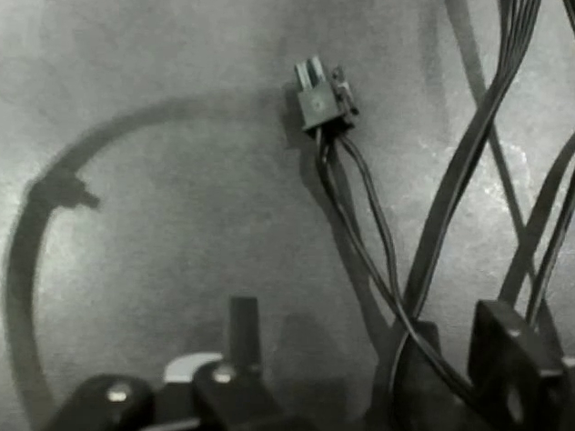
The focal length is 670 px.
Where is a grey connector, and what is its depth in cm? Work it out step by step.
Pixel: (328, 108)
Endpoints: (298, 98), (350, 89)
Apparent size = sqrt((350 - 298)**2 + (98 - 89)**2) = 53 px
True size ~ 1.6 cm
Distance = focal length * true size / apparent size = 670 * 1.6 / 53 = 20.2 cm
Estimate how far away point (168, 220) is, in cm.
20.6
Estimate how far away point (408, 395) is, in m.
0.199
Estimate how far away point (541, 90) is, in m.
0.203
